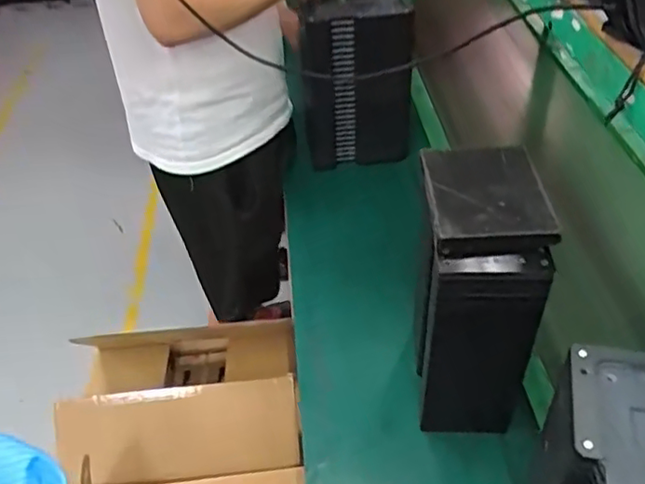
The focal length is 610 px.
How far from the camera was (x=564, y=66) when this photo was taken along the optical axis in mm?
1580

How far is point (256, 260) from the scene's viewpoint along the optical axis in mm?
1332

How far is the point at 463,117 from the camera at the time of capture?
1631 millimetres

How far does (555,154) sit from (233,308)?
873 millimetres

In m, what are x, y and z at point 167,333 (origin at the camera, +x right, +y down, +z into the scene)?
(-0.304, 0.179, 1.198)

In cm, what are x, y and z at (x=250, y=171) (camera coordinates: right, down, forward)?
(-13.0, -12.8, 111.9)

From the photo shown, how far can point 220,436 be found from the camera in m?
1.116

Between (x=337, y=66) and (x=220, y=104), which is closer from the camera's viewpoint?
(x=220, y=104)

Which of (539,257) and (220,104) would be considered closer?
(539,257)

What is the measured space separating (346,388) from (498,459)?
0.237 meters

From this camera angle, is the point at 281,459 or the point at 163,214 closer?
the point at 281,459

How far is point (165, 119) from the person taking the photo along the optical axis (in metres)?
1.021

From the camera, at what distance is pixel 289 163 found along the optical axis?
123.2 centimetres

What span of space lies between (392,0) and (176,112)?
0.462 meters

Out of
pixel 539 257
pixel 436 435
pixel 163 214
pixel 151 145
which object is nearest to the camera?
pixel 539 257

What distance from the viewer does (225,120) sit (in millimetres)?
1082

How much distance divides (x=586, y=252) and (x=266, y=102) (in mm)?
776

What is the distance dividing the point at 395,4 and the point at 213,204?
51.3cm

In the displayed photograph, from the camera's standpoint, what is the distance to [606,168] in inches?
54.38

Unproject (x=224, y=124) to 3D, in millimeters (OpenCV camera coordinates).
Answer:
(-171, -207, 1082)

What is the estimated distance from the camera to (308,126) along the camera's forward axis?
47.89 inches

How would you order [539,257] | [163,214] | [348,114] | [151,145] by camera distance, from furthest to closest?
[163,214], [348,114], [151,145], [539,257]

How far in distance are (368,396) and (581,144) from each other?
927 mm
